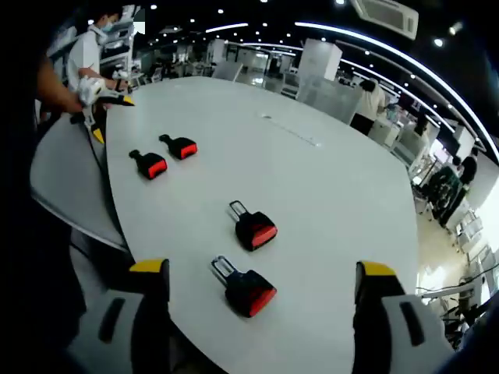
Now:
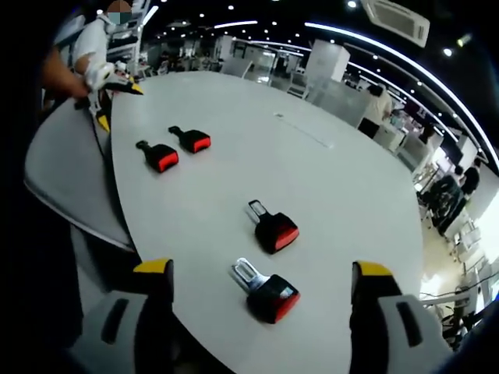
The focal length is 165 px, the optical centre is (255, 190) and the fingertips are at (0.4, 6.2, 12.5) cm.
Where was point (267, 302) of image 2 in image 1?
[244, 296]
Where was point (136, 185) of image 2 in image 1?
[130, 192]
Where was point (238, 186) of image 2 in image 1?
[222, 188]
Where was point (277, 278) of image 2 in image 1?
[253, 273]
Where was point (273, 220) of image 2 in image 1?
[251, 218]
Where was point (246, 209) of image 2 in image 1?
[228, 210]
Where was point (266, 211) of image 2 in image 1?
[246, 210]
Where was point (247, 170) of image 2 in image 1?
[229, 173]
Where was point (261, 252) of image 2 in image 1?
[241, 249]
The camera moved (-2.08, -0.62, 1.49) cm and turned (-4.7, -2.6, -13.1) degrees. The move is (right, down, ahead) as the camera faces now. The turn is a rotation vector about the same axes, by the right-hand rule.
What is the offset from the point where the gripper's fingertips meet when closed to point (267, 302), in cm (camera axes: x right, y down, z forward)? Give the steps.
Match in image 1: (244, 296)
Lens distortion: too large to triangulate
Depth by eye ≈ 14.8 cm
Right of the camera ≈ 1.3 cm
Down from the camera ≈ 12.1 cm
From the fingertips = (right, down, depth) − fingertips = (1.3, 12.1, 14.8) − (0.4, 6.2, 12.5) = (0.9, 5.9, 2.3) cm
Would the fingertips close on that exact spot? no
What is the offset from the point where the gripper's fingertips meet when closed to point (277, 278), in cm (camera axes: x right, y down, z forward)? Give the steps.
Match in image 1: (253, 273)
Lens distortion: too large to triangulate
Depth by eye ≈ 17.2 cm
Right of the camera ≈ 2.5 cm
Down from the camera ≈ 10.3 cm
From the fingertips = (right, down, depth) − fingertips = (2.5, 10.3, 17.2) − (0.4, 6.2, 12.5) = (2.1, 4.1, 4.7) cm
Would the fingertips close on that exact spot? no
